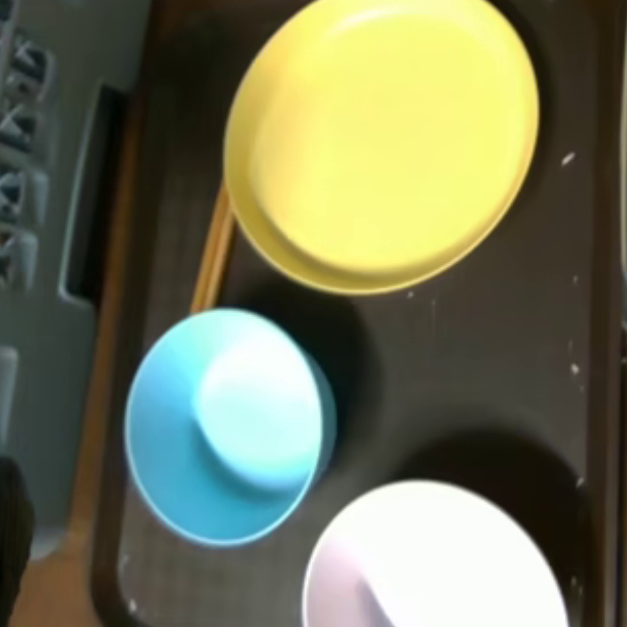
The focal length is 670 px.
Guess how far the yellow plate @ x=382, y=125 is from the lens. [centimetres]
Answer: 38.3 centimetres
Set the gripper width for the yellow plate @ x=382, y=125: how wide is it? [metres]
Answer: 0.184 metres
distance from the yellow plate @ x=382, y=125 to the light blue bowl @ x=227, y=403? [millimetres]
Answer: 186 millimetres
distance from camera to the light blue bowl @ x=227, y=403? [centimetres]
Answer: 39.2 centimetres
